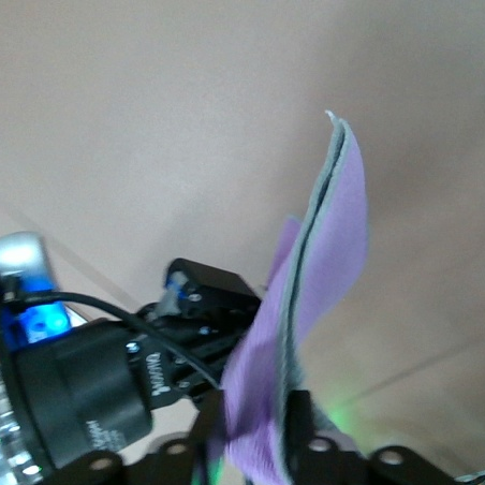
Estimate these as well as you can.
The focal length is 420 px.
<question>The towel at (x=326, y=246) within 2 inches of the fingers' ends?</question>
<answer>no</answer>
